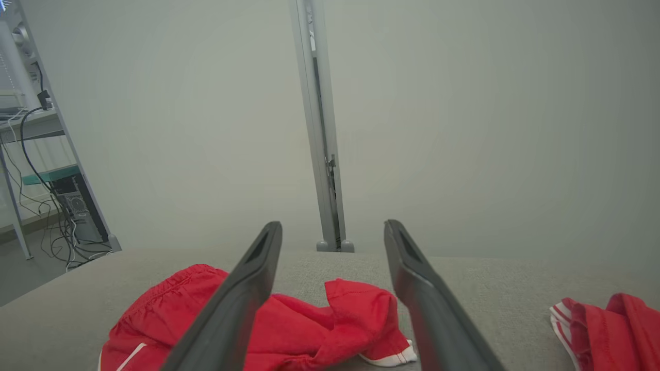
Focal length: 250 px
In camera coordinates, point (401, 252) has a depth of 3.4 inches.
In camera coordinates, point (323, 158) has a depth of 27.4 inches.
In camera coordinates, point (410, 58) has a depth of 22.0 inches.
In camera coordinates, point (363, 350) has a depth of 8.8 inches.
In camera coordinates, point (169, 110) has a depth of 30.2 inches.
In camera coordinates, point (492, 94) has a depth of 21.1 inches.
